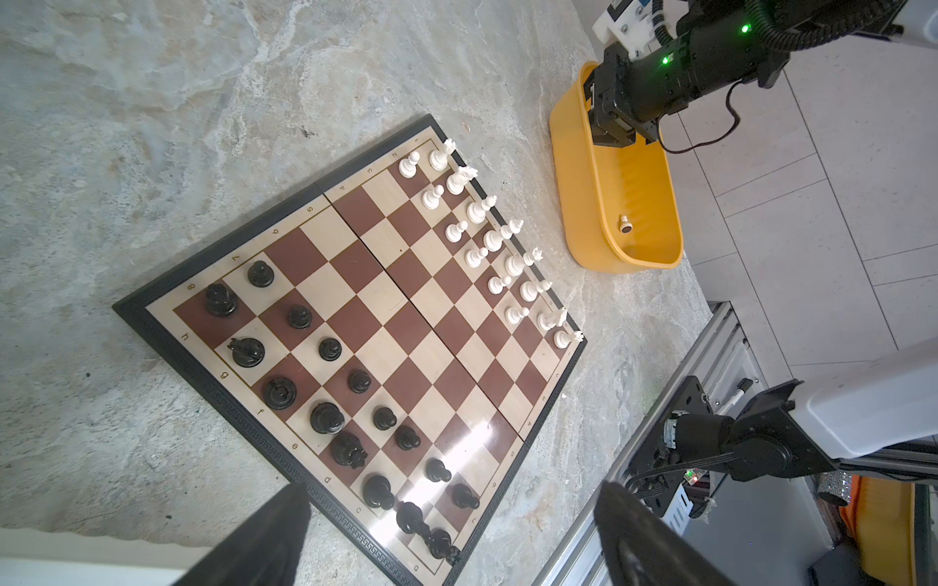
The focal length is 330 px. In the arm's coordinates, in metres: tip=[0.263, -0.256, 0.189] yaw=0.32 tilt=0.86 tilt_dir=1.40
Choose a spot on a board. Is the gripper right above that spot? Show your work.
Board: pixel (470, 373)
Spot straight below the gripper: (338, 447)
Error right in the picture ≈ 0.111 m
Error up in the picture ≈ 0.054 m
Picture right, in the arm's axes = (cos(yaw), sin(yaw)) = (cos(0.32), sin(0.32)) = (0.949, 0.315)
Picture up, in the arm's axes = (-sin(yaw), cos(yaw)) = (-0.315, 0.949)
Move = error right · picture right + error up · picture up = 0.111 · (0.949, 0.315) + 0.054 · (-0.315, 0.949) = (0.088, 0.086) m
Target = tip + move = (0.263, -0.256) + (0.088, 0.086) = (0.351, -0.170) m
Distance to move = √(0.088² + 0.086²) = 0.123 m
Lined up (within 0.02 m)? 0.123 ≥ 0.02, so no
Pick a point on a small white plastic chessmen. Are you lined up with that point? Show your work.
Small white plastic chessmen: pixel (437, 157)
Spot straight below the gripper: (338, 447)
Error right in the picture ≈ 0.066 m
Error up in the picture ≈ 0.240 m
Picture right, in the arm's axes = (cos(yaw), sin(yaw)) = (cos(0.32), sin(0.32)) = (0.949, 0.315)
Picture up, in the arm's axes = (-sin(yaw), cos(yaw)) = (-0.315, 0.949)
Move = error right · picture right + error up · picture up = 0.066 · (0.949, 0.315) + 0.240 · (-0.315, 0.949) = (-0.013, 0.249) m
Target = tip + move = (0.263, -0.256) + (-0.013, 0.249) = (0.250, -0.007) m
Distance to move = √((-0.013)² + 0.249²) = 0.249 m
Lined up (within 0.02 m)? 0.249 ≥ 0.02, so no
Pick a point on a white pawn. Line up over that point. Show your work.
White pawn: pixel (408, 163)
Spot straight below the gripper: (338, 447)
Error right in the picture ≈ 0.039 m
Error up in the picture ≈ 0.225 m
Picture right, in the arm's axes = (cos(yaw), sin(yaw)) = (cos(0.32), sin(0.32)) = (0.949, 0.315)
Picture up, in the arm's axes = (-sin(yaw), cos(yaw)) = (-0.315, 0.949)
Move = error right · picture right + error up · picture up = 0.039 · (0.949, 0.315) + 0.225 · (-0.315, 0.949) = (-0.034, 0.226) m
Target = tip + move = (0.263, -0.256) + (-0.034, 0.226) = (0.229, -0.030) m
Distance to move = √((-0.034)² + 0.226²) = 0.229 m
Lined up to begin with (within 0.02 m)? 0.229 ≥ 0.02, so no
